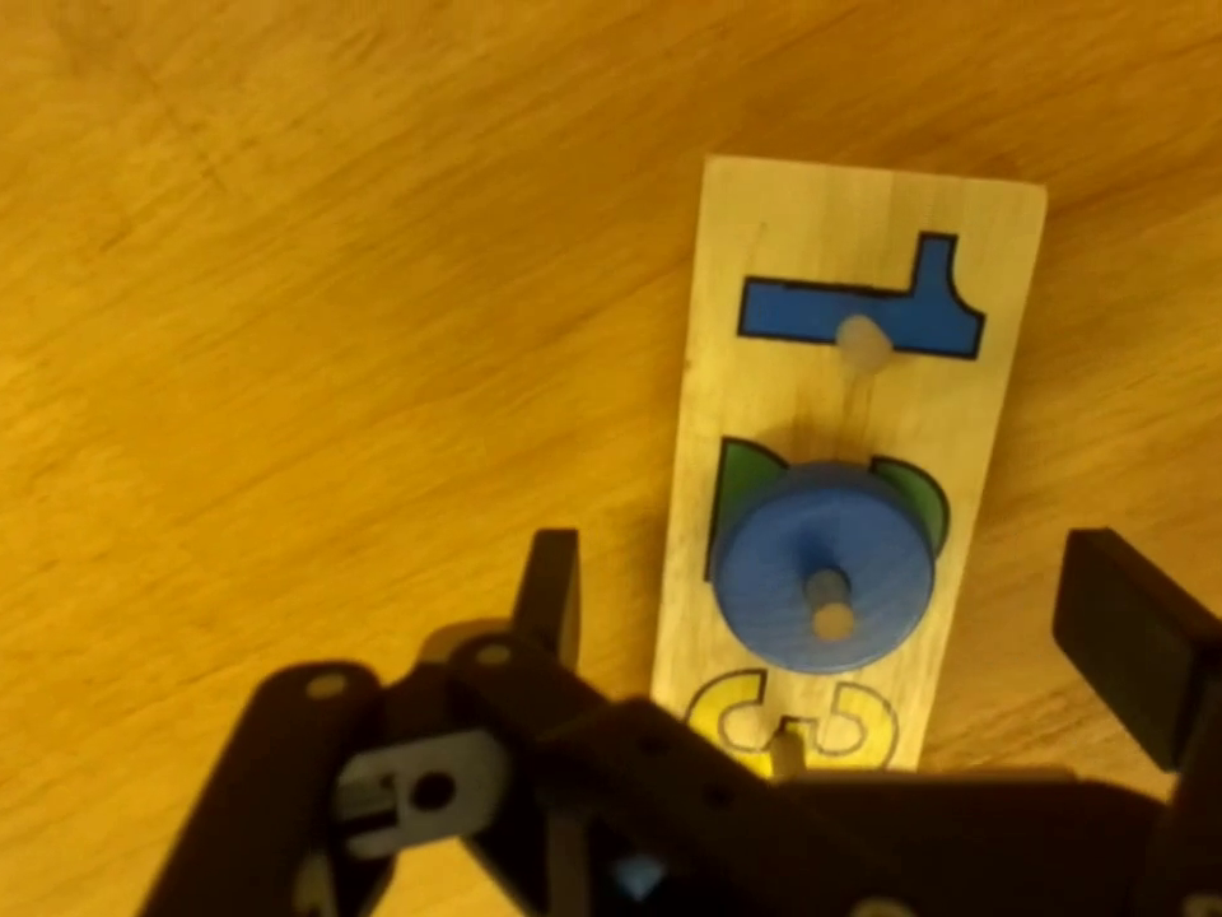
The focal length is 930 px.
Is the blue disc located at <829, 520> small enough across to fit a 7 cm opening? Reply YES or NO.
YES
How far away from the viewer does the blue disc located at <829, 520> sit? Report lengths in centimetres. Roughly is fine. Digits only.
16
